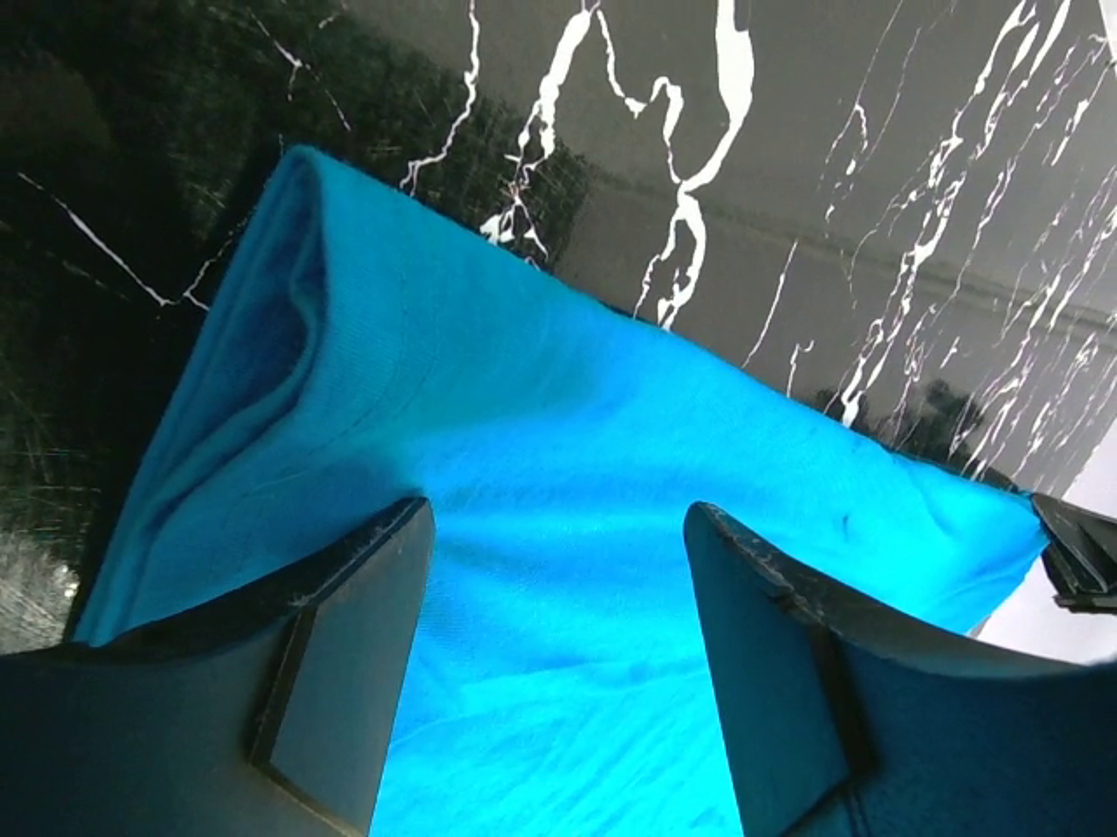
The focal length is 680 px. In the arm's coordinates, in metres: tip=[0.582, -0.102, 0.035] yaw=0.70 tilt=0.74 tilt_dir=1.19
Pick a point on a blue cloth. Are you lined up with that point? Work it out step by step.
Blue cloth: at (381, 358)
Where the gripper would land if it went straight down: (504, 473)
Offset right in the image ≈ -0.027 m
Offset up in the image ≈ 0.038 m
Image right, in the arm's axes = (cos(yaw), sin(yaw)) = (cos(0.70), sin(0.70)) = (0.765, 0.644)
Image up, in the arm's axes = (-sin(yaw), cos(yaw)) = (-0.644, 0.765)
Move = offset right × image right + offset up × image up = -0.027 × (0.765, 0.644) + 0.038 × (-0.644, 0.765) = (-0.045, 0.012) m
New position = tip + move = (0.582, -0.102) + (-0.045, 0.012) = (0.537, -0.090) m
Length of the move = √((-0.045)² + 0.012²) = 0.047 m
Lined up (within 0.02 m)? 0.047 ≥ 0.02, so no
